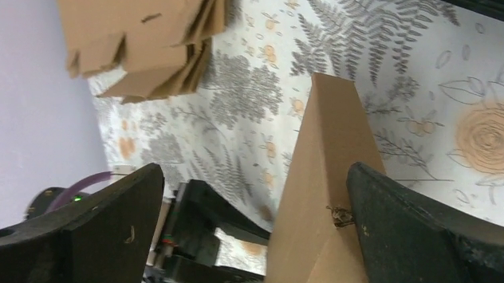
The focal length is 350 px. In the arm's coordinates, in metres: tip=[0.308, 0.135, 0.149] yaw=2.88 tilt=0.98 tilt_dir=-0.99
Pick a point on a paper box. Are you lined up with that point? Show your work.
Paper box: at (316, 276)
Spot straight below the gripper: (331, 141)
Error right in the picture ≈ 0.029 m, after correcting for the viewing angle (in raw pixels, the point is left of the landing spot)
Error up in the picture ≈ -0.043 m
Picture right, in the arm's axes = (cos(yaw), sin(yaw)) = (cos(2.88), sin(2.88)) = (-0.966, 0.259)
Picture up, in the arm's axes = (-sin(yaw), cos(yaw)) = (-0.259, -0.966)
Move = error right * picture right + error up * picture up = 0.029 * (-0.966, 0.259) + (-0.043) * (-0.259, -0.966) = (-0.017, 0.049) m
New position = tip + move = (0.308, 0.135) + (-0.017, 0.049) = (0.291, 0.184) m
Length of the move = sqrt((-0.017)^2 + 0.049^2) = 0.052 m
Lined up (within 0.02 m)? 0.052 >= 0.02, so no
